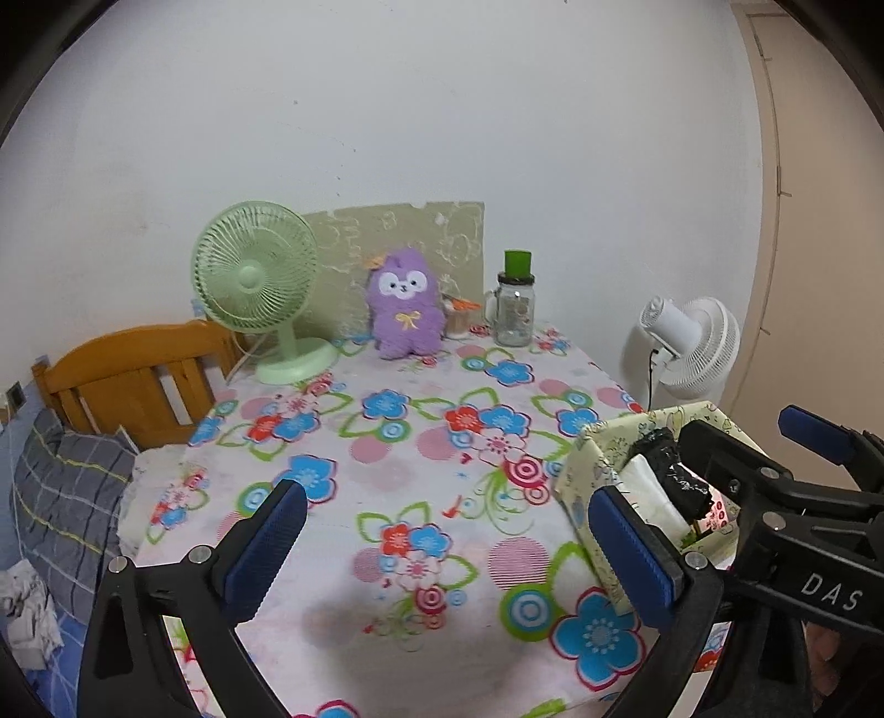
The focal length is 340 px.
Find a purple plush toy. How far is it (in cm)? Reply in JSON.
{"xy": [403, 290], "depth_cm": 61.7}
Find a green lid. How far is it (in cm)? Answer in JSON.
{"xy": [517, 260], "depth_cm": 59.3}
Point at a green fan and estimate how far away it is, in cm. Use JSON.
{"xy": [256, 260], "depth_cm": 41.7}
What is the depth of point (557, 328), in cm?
82.7
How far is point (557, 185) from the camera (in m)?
0.64
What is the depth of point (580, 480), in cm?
28.1
